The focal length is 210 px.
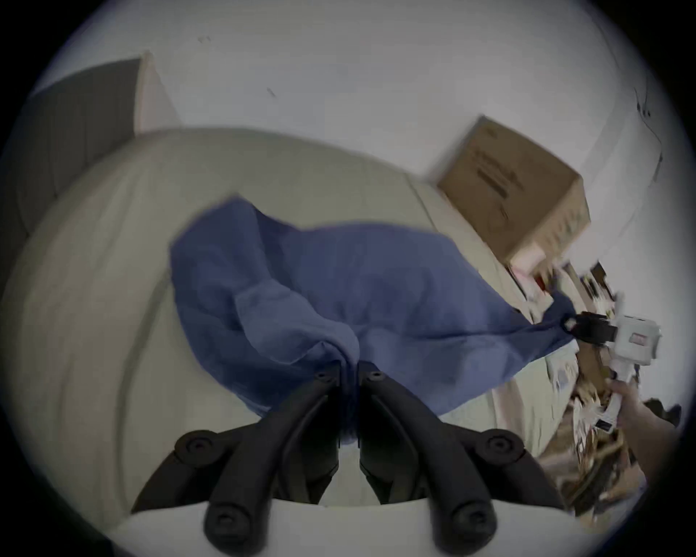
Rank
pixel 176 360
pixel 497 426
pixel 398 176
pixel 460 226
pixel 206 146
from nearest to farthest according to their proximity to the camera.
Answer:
pixel 176 360
pixel 497 426
pixel 206 146
pixel 460 226
pixel 398 176

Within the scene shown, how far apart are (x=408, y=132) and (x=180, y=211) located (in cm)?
92.8

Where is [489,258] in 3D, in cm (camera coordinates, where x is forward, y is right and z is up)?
(56.3, 45.5, 6.8)

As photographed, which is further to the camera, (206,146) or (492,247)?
(492,247)

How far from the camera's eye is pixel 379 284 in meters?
0.264

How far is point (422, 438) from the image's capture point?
1.92 inches

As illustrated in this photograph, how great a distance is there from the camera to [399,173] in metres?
0.727

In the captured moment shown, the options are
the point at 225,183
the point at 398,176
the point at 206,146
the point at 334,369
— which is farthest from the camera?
the point at 398,176

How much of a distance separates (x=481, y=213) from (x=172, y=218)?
1.011 metres

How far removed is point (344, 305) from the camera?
0.771 feet

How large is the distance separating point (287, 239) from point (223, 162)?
0.292 m

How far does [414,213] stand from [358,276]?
0.333 meters

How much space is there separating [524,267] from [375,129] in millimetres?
889

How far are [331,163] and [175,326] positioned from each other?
0.539 metres

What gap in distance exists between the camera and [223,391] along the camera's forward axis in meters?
0.137

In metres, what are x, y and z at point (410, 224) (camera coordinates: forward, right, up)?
(0.451, 0.145, 0.128)

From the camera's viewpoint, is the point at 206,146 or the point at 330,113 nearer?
the point at 206,146

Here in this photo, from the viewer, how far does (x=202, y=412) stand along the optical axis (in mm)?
117

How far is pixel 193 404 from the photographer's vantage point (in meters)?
0.117

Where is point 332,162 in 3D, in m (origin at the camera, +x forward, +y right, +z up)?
(0.537, -0.044, 0.341)

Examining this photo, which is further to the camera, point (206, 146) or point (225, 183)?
point (206, 146)

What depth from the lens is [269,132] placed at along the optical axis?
574 mm

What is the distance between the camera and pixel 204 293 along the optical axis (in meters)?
0.156
